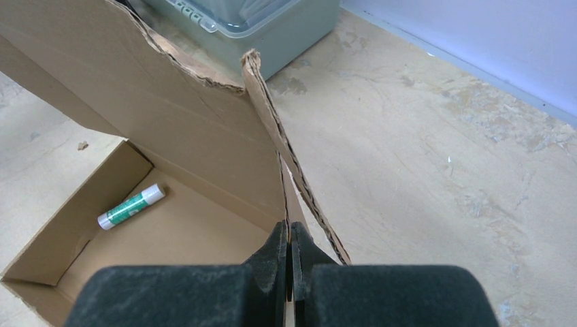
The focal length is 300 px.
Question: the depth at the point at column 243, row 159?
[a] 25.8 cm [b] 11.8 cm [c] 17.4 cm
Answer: [c] 17.4 cm

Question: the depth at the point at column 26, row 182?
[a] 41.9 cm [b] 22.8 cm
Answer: [a] 41.9 cm

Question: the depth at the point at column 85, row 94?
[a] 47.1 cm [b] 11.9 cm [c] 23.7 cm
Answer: [c] 23.7 cm

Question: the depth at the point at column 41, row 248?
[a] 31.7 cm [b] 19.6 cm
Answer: [a] 31.7 cm

